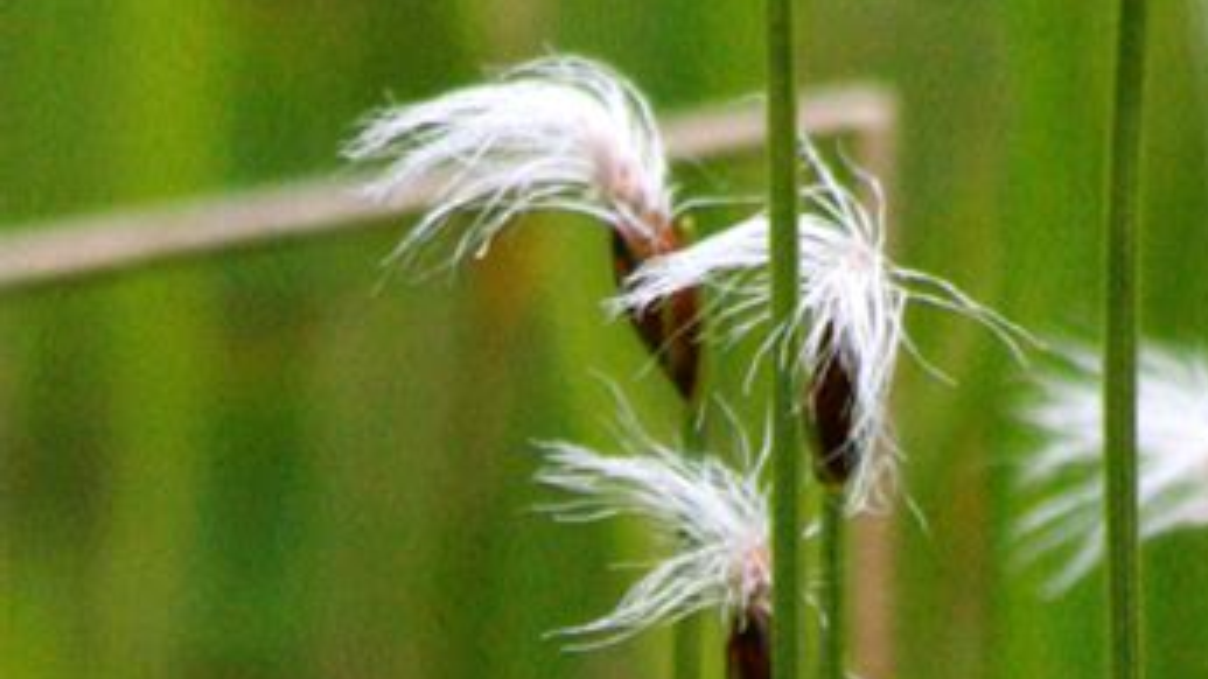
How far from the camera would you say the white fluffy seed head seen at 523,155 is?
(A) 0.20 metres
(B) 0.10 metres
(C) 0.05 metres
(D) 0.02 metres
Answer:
A
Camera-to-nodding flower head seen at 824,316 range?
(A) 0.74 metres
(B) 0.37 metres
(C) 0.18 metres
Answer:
C
